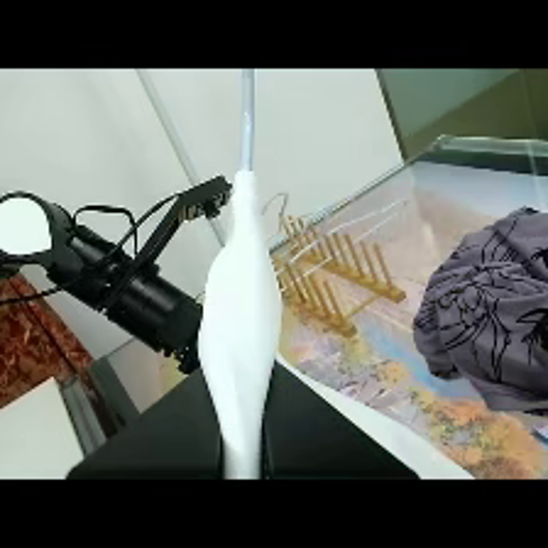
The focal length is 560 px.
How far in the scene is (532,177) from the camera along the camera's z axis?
3.675ft

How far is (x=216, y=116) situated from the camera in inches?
49.11

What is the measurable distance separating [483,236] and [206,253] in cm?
70.0

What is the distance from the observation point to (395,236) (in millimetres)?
1137

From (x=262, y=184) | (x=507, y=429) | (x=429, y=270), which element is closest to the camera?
(x=507, y=429)

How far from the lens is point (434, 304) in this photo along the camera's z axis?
2.365 ft

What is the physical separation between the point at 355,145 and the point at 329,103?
0.130 meters

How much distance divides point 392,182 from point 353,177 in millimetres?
99

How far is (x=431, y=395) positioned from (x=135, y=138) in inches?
32.39

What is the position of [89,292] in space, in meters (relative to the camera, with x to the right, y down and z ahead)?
(-0.162, -0.011, 0.617)

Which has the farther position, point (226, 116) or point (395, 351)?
point (226, 116)

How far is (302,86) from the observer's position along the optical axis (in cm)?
130.3

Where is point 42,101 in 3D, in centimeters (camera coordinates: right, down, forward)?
(-38.5, -39.8, 111.3)

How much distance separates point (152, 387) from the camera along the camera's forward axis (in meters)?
1.025

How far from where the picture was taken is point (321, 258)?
3.849ft

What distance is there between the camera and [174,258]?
1.314m

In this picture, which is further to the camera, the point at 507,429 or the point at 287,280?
the point at 287,280

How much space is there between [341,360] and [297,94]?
2.409 ft

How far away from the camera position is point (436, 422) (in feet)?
2.189

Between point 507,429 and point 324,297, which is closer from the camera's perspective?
point 507,429

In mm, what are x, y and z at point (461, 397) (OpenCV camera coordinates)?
(274, 117, 685)

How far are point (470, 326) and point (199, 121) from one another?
0.812 m

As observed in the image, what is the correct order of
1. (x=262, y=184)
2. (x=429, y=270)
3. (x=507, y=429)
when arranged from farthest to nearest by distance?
1. (x=262, y=184)
2. (x=429, y=270)
3. (x=507, y=429)
